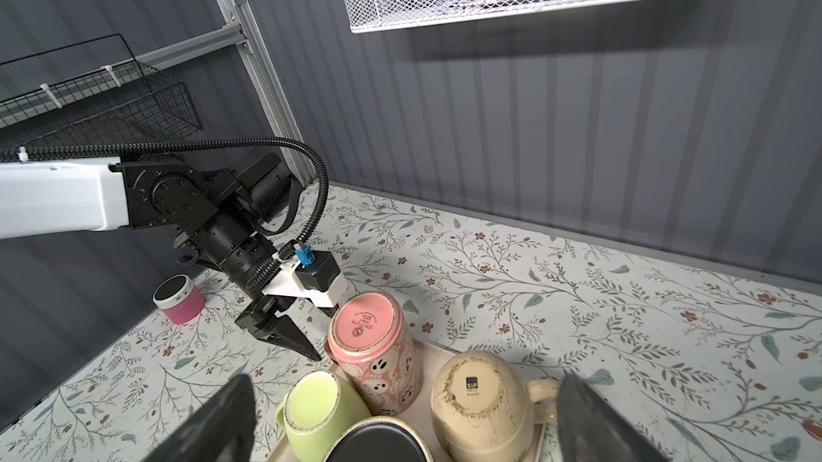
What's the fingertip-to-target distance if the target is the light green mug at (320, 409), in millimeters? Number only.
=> 284
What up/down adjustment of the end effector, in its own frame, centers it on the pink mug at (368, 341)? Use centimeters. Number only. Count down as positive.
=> 19.2
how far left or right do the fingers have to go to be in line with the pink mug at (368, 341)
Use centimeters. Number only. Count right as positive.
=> -4.5
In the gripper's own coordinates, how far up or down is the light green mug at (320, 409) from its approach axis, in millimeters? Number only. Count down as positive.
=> 227
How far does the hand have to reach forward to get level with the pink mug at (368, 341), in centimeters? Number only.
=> 19.2
